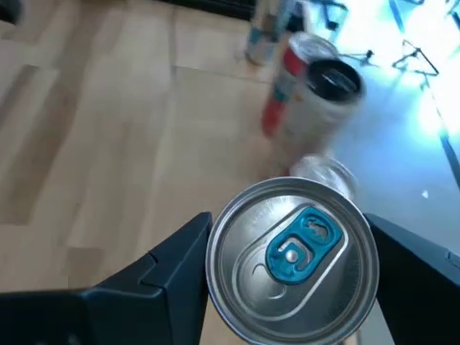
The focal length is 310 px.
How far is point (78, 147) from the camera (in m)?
0.388
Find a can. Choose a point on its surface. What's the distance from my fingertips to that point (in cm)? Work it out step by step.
Where the fingertips would meet: pixel (295, 226), depth ≈ 10.9 cm
Can: pixel (318, 168), depth ≈ 24.5 cm
Forward = object depth - fingertip depth = 24.5 - 10.9 = 13.6 cm
Right of the fingertips ≈ 3.2 cm
Down from the fingertips ≈ -2.3 cm
Straight-line distance = √(forward² + right² + down²) = √(13.6² + 3.2² + (-2.3)²) = 14.2 cm
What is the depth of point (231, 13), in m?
0.609
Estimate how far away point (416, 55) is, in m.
2.417
